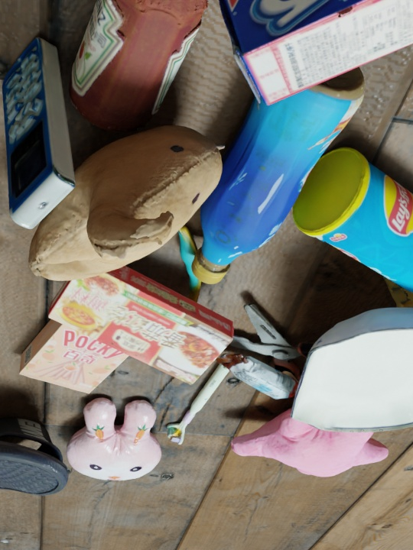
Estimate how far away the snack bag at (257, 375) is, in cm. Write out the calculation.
Endpoints: (220, 357), (293, 392)
Physical size ≈ 8.7 cm
Size in pixels = √((293 − 220)² + (392 − 357)²) = 81 px
Focal length ≈ 700 px
Distance from the camera = focal length × physical size ÷ size in pixels = 700 × 8.7 ÷ 81 = 75.2 cm
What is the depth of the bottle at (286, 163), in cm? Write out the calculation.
Endpoints: (354, 68), (212, 284)
Physical size ≈ 19.1 cm
Size in pixels = √((354 − 212)² + (284 − 68)²) = 258 px
Distance from the camera = focal length × physical size ÷ size in pixels = 700 × 19.1 ÷ 258 = 51.8 cm
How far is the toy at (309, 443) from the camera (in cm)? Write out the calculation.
Endpoints: (232, 441), (388, 454)
Physical size ≈ 19.0 cm
Size in pixels = √((388 − 232)² + (454 − 441)²) = 157 px
Distance from the camera = focal length × physical size ÷ size in pixels = 700 × 19.0 ÷ 157 = 84.7 cm
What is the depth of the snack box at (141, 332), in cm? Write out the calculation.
Endpoints: (67, 282), (220, 354)
Physical size ≈ 15.2 cm
Size in pixels = √((220 − 67)² + (354 − 282)²) = 169 px
Distance from the camera = focal length × physical size ÷ size in pixels = 700 × 15.2 ÷ 169 = 63.0 cm
